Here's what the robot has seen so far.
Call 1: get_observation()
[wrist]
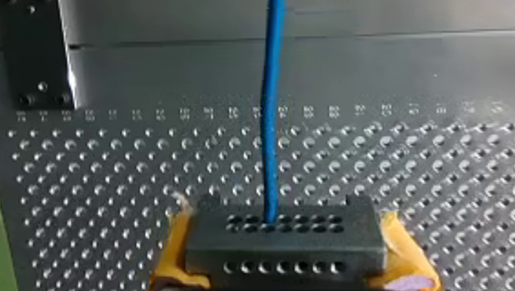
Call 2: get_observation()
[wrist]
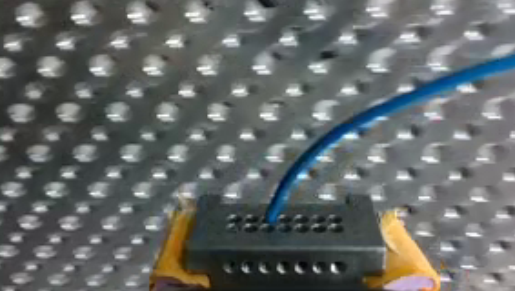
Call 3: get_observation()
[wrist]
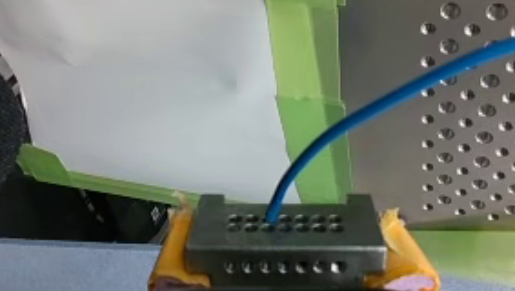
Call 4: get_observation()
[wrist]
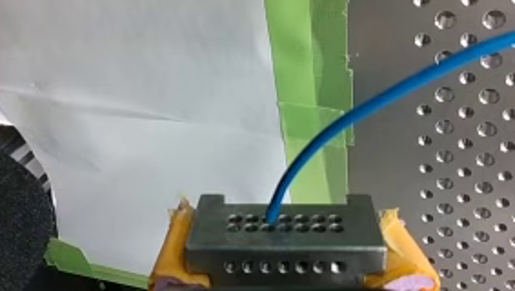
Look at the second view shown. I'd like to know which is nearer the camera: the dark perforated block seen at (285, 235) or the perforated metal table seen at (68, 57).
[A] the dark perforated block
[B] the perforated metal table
[A]
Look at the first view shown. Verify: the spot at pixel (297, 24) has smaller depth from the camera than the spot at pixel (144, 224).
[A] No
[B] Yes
[B]
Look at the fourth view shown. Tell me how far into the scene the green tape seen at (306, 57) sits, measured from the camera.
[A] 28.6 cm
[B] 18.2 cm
[A]
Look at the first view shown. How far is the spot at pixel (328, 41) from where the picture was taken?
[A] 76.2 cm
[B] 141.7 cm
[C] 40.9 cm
[C]
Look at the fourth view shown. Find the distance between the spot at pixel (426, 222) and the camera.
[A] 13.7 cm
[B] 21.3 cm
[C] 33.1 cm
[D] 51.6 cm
[C]
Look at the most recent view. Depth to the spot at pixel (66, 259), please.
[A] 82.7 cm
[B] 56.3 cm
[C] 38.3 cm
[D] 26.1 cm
[B]
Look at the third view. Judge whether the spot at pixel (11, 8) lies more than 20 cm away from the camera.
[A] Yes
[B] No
[A]
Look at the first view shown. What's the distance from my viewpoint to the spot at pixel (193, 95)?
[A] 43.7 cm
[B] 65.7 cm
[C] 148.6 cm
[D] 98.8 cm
[A]
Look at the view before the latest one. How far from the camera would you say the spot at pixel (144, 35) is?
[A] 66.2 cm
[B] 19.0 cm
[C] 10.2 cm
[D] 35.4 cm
[D]
